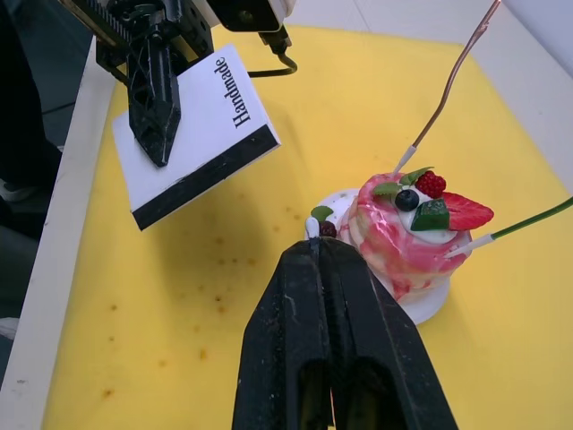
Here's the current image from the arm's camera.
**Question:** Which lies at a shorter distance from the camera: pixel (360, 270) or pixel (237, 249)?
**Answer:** pixel (360, 270)

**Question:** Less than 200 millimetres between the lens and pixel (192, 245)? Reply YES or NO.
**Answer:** NO

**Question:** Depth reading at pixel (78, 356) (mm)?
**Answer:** 216 millimetres

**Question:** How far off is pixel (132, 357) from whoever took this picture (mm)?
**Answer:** 222 millimetres

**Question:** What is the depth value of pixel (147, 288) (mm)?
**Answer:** 247 millimetres

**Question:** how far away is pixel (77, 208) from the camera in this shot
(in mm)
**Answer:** 269 millimetres

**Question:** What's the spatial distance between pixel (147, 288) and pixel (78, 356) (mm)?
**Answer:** 58 millimetres

